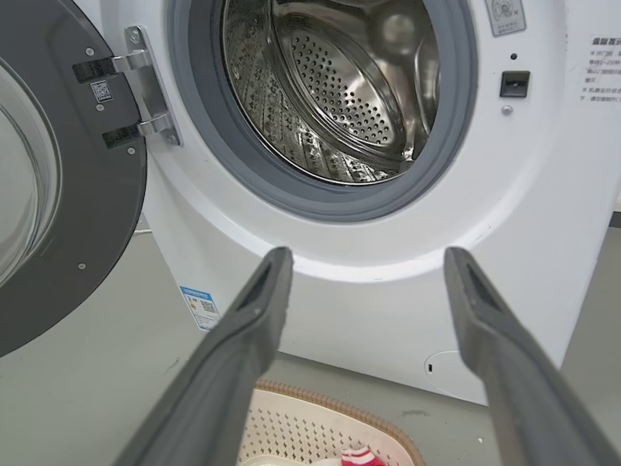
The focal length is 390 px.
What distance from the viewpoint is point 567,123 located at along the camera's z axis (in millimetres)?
291

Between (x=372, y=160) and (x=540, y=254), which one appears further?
(x=372, y=160)

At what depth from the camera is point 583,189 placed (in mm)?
312

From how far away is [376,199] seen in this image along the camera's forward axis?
437mm

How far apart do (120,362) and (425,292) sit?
63.9cm

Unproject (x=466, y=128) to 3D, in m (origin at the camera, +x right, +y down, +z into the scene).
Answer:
(0.148, -0.100, 0.354)

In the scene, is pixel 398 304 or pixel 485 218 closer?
pixel 485 218

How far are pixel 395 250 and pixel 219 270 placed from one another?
296 mm

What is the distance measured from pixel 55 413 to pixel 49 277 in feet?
1.282

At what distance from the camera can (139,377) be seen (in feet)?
2.476

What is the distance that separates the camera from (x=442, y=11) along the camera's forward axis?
1.013 feet

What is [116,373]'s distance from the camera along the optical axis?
0.777 metres

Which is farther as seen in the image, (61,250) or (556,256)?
(61,250)

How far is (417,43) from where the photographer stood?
0.681m

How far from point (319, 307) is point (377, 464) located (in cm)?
21.8

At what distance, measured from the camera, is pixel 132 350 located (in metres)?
0.819

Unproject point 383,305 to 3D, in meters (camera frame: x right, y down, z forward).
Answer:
(0.097, 0.098, 0.509)
